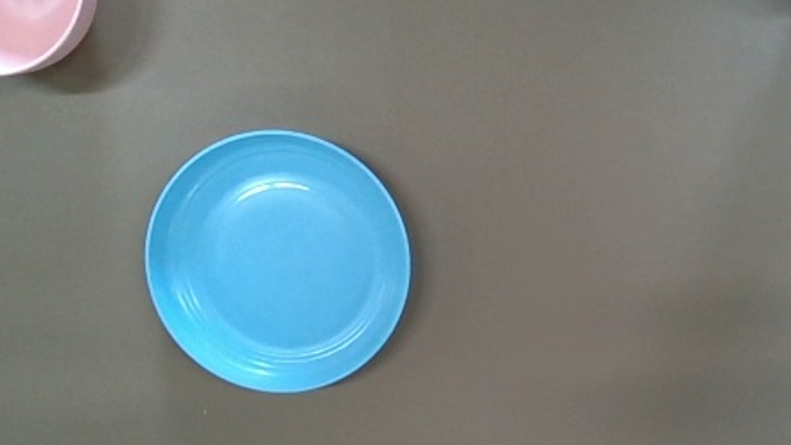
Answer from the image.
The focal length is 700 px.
**Question:** In the real world, how wide is the blue plate, in centimeters? A rough figure will do.
**Answer:** 20 cm

**Question:** Depth of the blue plate from the viewer, in centimeters? A rough figure will do.
**Answer:** 53 cm

